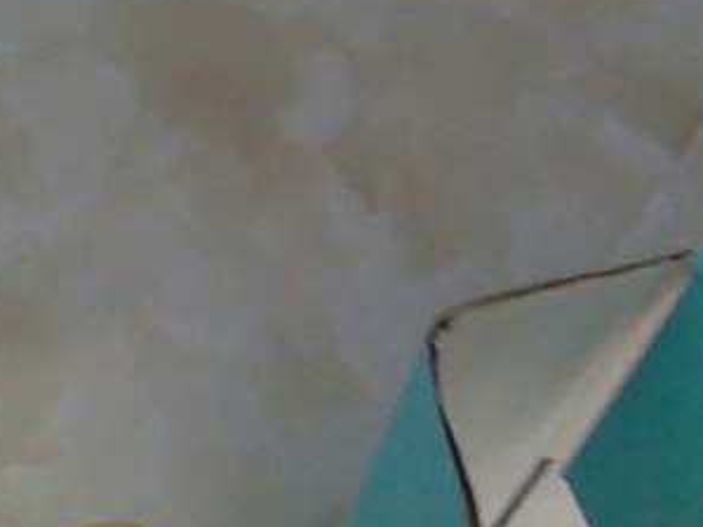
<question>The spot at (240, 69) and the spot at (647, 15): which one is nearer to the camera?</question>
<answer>the spot at (240, 69)</answer>
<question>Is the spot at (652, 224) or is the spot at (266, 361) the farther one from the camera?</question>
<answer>the spot at (652, 224)</answer>
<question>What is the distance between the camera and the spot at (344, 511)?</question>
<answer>7.9 in</answer>
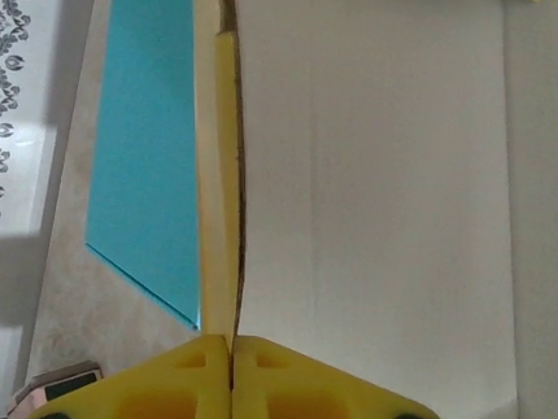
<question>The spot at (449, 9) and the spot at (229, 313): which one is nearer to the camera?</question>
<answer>the spot at (229, 313)</answer>
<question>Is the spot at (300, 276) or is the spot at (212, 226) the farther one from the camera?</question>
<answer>the spot at (300, 276)</answer>
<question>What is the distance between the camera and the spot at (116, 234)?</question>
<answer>12.7 in</answer>
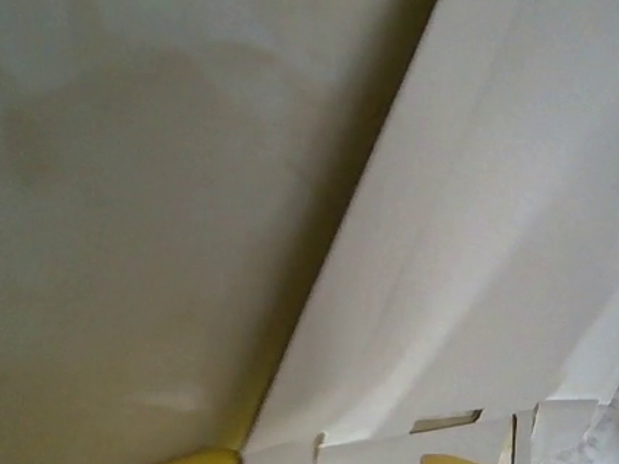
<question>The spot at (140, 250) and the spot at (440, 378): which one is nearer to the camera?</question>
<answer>the spot at (140, 250)</answer>
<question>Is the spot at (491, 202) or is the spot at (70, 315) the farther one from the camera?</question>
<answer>the spot at (491, 202)</answer>
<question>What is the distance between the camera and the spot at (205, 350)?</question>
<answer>3.3 in</answer>
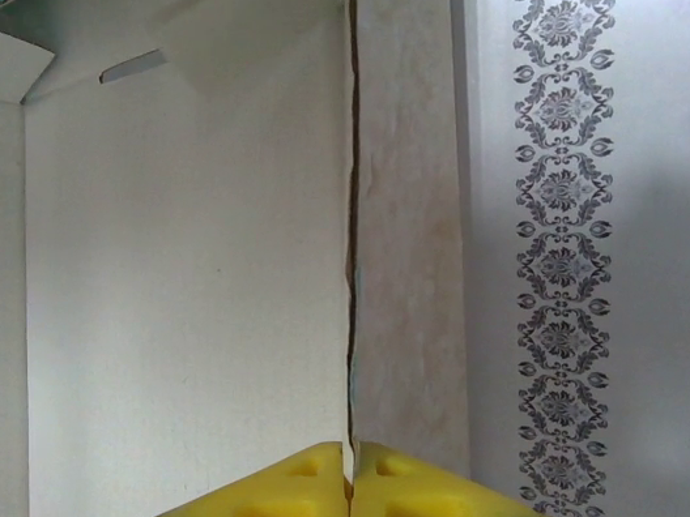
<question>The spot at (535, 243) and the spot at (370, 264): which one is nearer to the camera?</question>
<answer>the spot at (370, 264)</answer>
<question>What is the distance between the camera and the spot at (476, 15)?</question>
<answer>16.2 in</answer>
